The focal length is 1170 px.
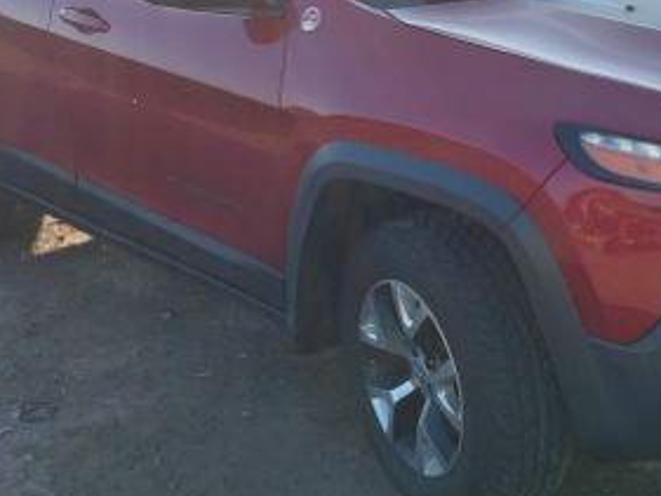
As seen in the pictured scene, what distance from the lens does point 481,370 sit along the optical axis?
2.72 meters

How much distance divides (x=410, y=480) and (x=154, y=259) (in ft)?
3.89

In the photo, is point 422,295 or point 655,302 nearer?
point 655,302

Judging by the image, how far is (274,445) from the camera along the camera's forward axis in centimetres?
358

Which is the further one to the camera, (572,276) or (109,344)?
(109,344)

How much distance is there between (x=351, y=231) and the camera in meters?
3.18

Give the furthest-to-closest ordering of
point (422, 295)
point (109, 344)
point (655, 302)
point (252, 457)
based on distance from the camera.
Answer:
point (109, 344) > point (252, 457) > point (422, 295) > point (655, 302)

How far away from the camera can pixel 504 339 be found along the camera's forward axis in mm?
2685

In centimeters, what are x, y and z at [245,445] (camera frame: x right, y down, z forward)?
(-25, 58, 360)

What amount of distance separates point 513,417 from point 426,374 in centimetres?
36

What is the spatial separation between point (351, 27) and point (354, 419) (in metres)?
1.32

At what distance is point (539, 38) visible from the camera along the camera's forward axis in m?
2.77

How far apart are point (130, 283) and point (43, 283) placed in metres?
0.35

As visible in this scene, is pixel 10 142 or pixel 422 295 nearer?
pixel 422 295

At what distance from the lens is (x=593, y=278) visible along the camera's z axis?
246 centimetres

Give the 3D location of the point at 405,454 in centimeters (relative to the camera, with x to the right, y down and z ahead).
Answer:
(20, 55, 316)

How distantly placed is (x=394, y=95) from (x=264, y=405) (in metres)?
1.37

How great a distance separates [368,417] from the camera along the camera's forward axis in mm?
3267

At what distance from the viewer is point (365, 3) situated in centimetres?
300

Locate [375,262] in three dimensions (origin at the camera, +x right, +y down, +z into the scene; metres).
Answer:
(0.11, 0.03, 2.97)

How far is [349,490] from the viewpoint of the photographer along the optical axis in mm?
3330

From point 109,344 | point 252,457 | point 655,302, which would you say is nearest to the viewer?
point 655,302

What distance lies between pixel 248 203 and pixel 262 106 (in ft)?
0.99
